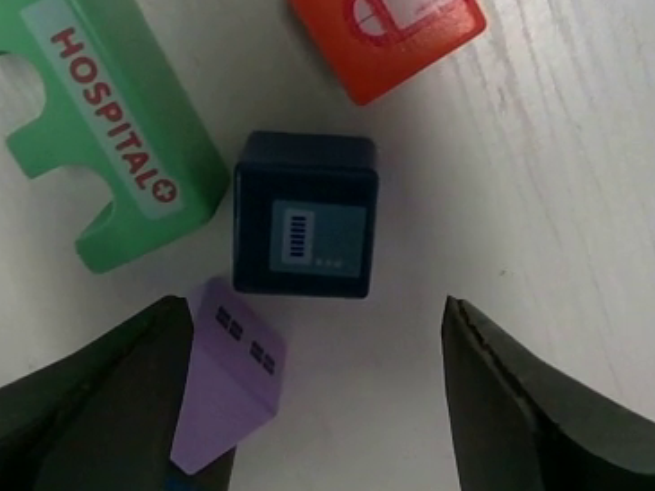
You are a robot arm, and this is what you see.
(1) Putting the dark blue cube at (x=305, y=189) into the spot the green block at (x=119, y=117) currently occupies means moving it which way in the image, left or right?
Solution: Left.
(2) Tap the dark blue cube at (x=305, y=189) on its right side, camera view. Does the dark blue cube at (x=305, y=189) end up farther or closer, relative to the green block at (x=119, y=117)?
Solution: Closer.
